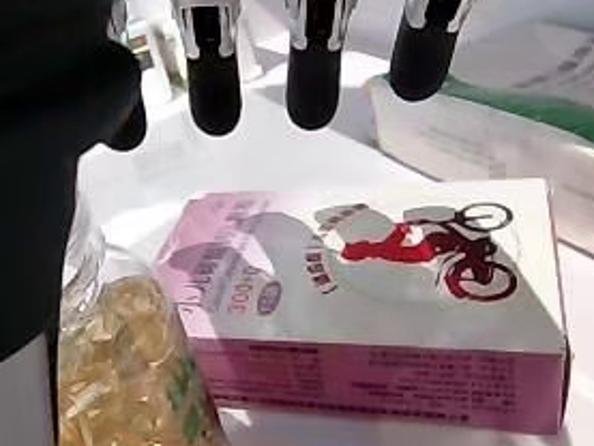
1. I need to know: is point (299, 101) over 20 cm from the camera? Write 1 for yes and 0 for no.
0
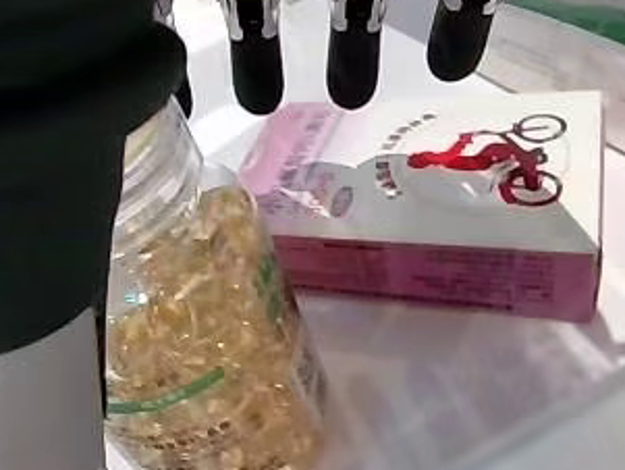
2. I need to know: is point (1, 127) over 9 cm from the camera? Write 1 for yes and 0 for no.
0
